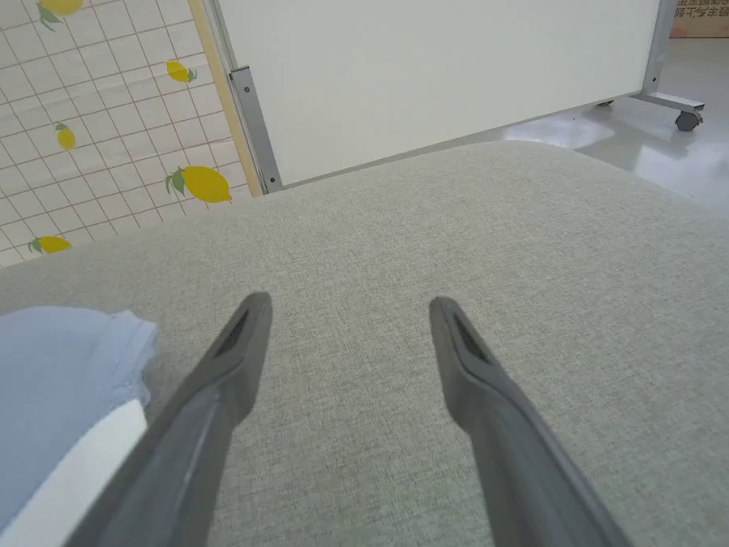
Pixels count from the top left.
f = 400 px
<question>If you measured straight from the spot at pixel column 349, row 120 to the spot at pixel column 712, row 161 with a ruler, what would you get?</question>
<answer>34.4 inches.</answer>
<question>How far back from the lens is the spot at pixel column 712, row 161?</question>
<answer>38.5 inches.</answer>
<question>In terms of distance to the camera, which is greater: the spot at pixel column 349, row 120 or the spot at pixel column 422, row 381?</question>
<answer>The spot at pixel column 349, row 120.</answer>
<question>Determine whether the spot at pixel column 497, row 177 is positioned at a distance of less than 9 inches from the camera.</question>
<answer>No.</answer>
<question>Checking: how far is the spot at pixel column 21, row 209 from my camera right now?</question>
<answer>28.2 inches.</answer>
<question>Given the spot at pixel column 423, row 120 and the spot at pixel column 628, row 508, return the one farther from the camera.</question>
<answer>The spot at pixel column 423, row 120.</answer>
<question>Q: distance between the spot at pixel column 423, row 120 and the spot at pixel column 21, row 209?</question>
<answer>36.6 inches.</answer>
